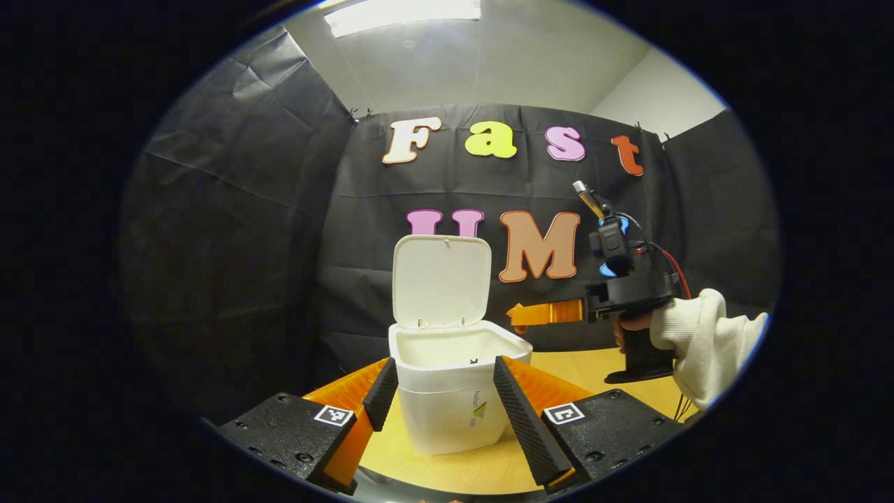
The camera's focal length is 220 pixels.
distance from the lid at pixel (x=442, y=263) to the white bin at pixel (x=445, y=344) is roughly 18.2 centimetres
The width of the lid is 18.3 centimetres.
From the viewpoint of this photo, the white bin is 39.6 centimetres away.
